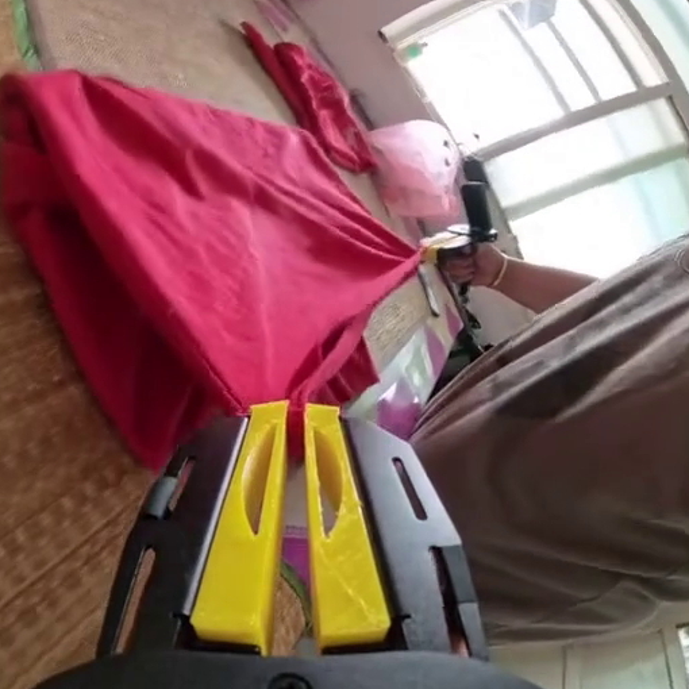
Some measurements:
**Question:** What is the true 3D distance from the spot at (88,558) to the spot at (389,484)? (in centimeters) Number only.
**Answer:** 15

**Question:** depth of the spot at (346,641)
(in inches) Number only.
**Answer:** 2

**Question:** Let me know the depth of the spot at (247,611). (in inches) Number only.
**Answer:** 2

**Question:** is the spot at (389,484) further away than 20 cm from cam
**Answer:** no

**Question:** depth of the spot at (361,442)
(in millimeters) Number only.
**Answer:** 101

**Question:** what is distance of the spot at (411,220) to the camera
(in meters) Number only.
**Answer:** 1.18

